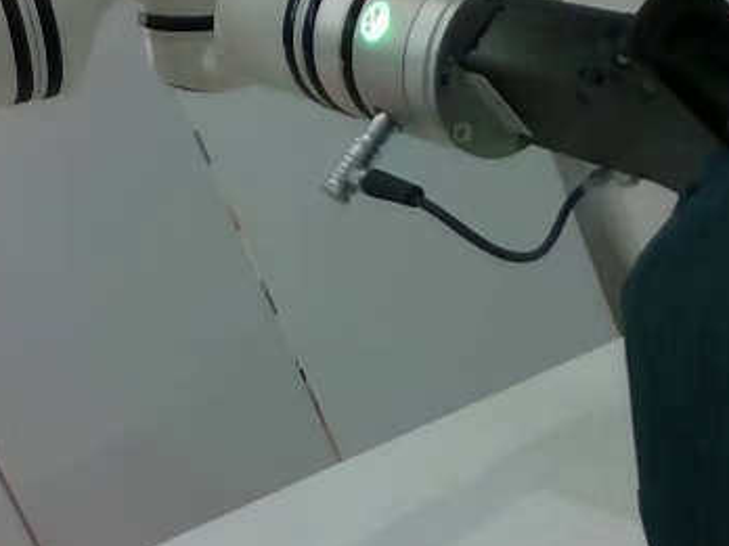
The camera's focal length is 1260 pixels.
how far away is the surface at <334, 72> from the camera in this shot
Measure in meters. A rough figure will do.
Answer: 0.39
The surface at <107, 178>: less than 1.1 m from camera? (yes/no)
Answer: No.
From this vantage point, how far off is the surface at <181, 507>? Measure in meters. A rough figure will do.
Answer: 1.50
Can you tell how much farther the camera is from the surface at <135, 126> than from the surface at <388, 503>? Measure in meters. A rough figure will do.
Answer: 0.77
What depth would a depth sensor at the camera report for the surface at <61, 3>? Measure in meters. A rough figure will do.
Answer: 0.43
